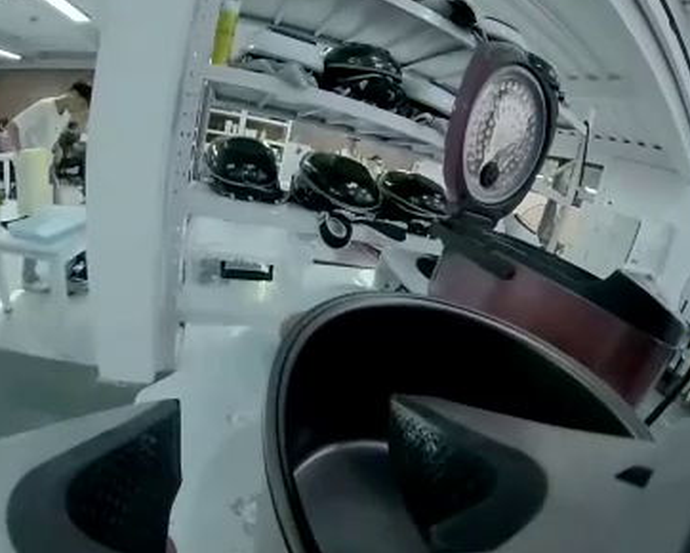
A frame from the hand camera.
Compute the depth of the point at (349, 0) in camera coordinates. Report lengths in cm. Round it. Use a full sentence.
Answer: In camera coordinates, the point at (349, 0) has a depth of 82 cm.
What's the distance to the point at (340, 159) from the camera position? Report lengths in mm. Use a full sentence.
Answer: The point at (340, 159) is at a depth of 1158 mm.
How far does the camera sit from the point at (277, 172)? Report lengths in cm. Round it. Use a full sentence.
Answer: The point at (277, 172) is at a depth of 112 cm.
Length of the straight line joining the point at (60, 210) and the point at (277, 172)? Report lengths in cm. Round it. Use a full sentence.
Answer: The straight-line distance between the point at (60, 210) and the point at (277, 172) is 113 cm.
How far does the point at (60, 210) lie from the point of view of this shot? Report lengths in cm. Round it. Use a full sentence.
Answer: From the viewpoint of this photo, the point at (60, 210) is 97 cm away.
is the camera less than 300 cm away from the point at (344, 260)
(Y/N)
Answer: Y
